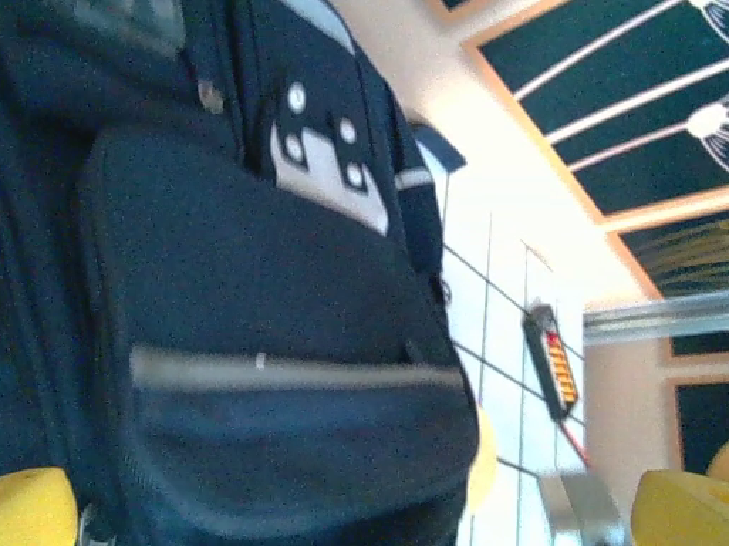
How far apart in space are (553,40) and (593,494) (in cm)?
41.0

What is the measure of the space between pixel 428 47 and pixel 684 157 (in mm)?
295

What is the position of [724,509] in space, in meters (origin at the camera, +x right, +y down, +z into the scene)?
(0.049, 0.032, 0.077)

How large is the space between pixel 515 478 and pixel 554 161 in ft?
1.18

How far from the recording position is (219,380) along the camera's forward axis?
19.1 centimetres

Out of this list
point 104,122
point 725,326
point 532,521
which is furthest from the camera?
point 725,326

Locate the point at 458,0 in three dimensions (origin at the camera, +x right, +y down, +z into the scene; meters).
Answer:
(0.076, -0.222, 0.468)

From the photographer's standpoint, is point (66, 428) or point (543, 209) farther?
point (543, 209)

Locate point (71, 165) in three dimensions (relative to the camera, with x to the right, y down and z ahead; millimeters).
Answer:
(-118, -43, 223)

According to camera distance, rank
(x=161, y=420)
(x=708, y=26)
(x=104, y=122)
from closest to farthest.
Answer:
(x=161, y=420), (x=104, y=122), (x=708, y=26)

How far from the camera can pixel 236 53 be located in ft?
1.09

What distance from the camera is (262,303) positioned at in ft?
0.77

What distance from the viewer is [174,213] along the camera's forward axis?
21.8 cm

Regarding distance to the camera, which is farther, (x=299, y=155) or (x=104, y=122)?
(x=299, y=155)

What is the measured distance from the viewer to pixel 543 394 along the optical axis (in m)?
0.74

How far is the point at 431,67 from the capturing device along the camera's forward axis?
53.1 cm

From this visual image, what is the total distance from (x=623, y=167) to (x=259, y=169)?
0.46 m

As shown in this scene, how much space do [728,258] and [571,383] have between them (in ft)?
0.84

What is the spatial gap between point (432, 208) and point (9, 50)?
1.006 ft

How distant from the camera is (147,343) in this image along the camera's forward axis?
17.8 cm

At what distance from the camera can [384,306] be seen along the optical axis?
1.028ft

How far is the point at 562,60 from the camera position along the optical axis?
506 mm

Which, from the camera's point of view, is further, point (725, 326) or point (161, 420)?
point (725, 326)
